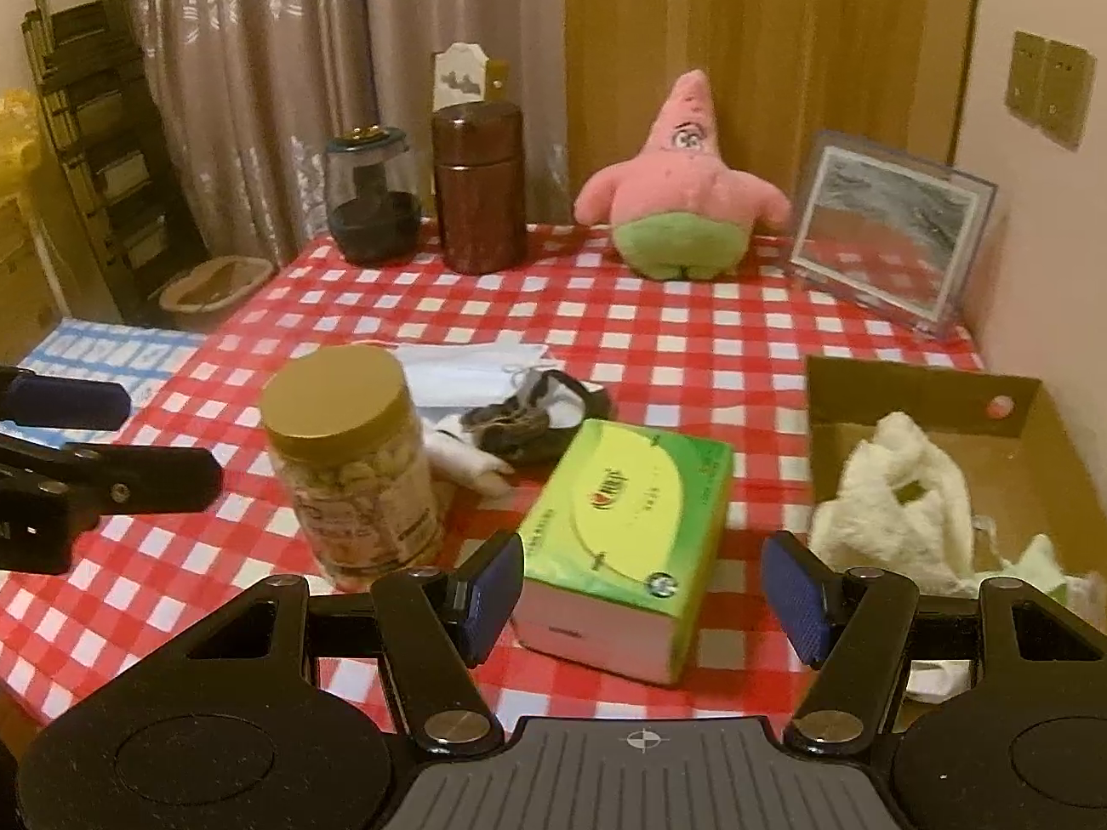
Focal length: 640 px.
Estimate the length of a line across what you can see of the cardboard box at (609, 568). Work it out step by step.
Real size ≈ 14.3 cm
Edges: (584, 663), (648, 428)
Apparent size = √((648 − 584)² + (663 − 428)²) = 244 px
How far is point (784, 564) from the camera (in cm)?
12.5
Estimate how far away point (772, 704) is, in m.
0.32
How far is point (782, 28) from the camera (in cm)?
65.6
